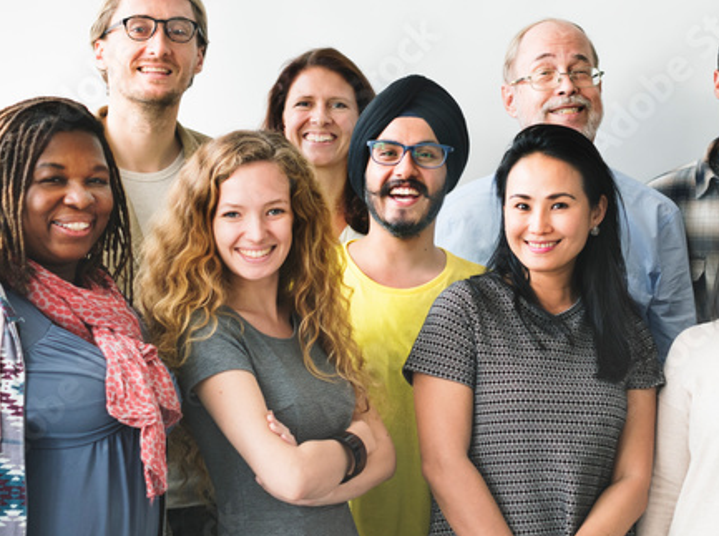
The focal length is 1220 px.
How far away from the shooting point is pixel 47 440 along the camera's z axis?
7.05 ft

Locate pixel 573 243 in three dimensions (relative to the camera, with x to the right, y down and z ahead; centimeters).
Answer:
(45, -5, 253)

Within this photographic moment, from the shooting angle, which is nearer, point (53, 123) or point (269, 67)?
point (53, 123)

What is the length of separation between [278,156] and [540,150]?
56 cm

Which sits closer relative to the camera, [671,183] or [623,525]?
[623,525]

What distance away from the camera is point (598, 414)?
8.16ft

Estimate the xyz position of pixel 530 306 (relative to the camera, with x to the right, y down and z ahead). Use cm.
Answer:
(36, 8, 255)

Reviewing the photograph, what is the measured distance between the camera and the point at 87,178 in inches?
88.7

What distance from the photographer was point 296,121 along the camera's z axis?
11.5ft

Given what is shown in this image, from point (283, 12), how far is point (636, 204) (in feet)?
5.04

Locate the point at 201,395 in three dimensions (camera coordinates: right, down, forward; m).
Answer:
(-0.29, 0.24, 2.38)

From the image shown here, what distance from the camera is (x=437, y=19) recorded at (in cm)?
405

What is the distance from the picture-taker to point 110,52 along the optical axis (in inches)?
133

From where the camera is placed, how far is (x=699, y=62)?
3.99 metres

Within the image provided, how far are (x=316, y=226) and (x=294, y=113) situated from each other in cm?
105

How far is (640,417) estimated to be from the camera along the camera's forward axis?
2.53 metres

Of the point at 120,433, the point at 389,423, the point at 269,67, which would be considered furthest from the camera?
the point at 269,67

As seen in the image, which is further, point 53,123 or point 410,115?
point 410,115

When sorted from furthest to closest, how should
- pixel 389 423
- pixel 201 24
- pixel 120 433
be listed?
pixel 201 24
pixel 389 423
pixel 120 433

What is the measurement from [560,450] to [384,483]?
475 mm

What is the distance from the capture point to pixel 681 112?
158 inches

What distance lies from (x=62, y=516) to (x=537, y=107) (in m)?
1.83

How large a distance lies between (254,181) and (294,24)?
1801mm
